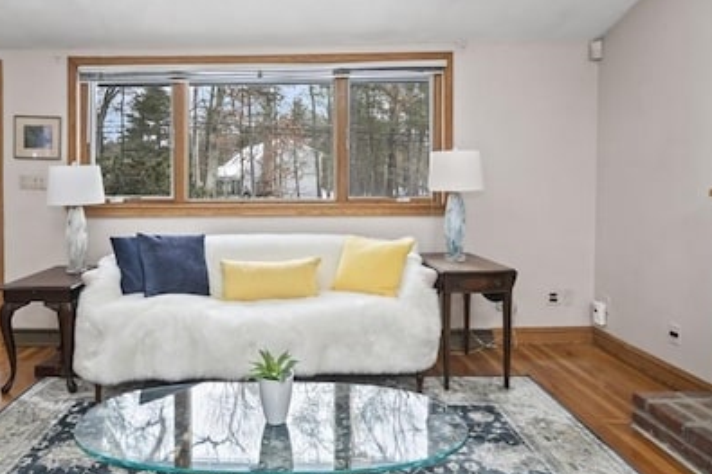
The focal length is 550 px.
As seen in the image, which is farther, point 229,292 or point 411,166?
point 411,166

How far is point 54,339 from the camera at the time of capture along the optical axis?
12.7 ft

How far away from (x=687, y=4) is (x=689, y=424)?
88.9 inches

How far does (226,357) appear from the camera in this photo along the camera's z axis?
295 centimetres

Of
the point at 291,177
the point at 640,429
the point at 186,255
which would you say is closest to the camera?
the point at 640,429

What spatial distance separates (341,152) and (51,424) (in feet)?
8.29

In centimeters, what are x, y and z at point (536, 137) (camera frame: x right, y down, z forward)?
(130, -74, 415)

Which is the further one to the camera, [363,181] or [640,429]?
[363,181]

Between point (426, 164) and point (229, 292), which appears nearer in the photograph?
point (229, 292)

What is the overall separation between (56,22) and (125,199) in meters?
1.31

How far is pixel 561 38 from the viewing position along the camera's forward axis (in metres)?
4.05

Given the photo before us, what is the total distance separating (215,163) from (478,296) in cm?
217

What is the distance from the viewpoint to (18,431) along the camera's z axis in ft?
8.41

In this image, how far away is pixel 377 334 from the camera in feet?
10.2

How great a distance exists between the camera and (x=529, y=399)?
322 cm

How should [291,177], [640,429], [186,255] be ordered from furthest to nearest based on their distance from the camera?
[291,177] → [186,255] → [640,429]

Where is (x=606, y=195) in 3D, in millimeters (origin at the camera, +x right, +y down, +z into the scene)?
(1753, -311, 4120)

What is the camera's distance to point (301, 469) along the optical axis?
164cm

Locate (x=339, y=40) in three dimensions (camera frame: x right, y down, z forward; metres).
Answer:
(-0.13, -1.42, 3.86)

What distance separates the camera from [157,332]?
2912 millimetres

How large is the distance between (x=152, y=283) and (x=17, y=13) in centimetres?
202

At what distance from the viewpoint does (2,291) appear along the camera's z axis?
295cm

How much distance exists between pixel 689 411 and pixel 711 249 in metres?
0.97
